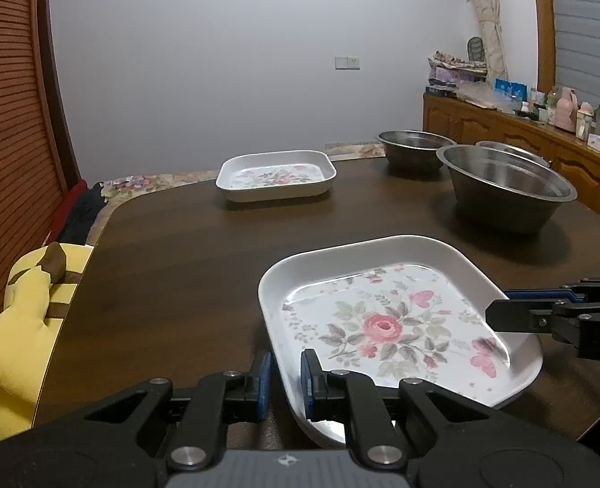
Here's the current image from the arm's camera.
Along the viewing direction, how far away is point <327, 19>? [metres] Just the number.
1.78
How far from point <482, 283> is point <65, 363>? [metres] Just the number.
0.30
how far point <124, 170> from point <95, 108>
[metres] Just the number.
0.47
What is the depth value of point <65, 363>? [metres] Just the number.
0.19
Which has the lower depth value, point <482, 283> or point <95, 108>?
point <482, 283>
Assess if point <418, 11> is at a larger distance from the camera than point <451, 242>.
yep
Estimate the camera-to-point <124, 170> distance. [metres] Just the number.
1.93
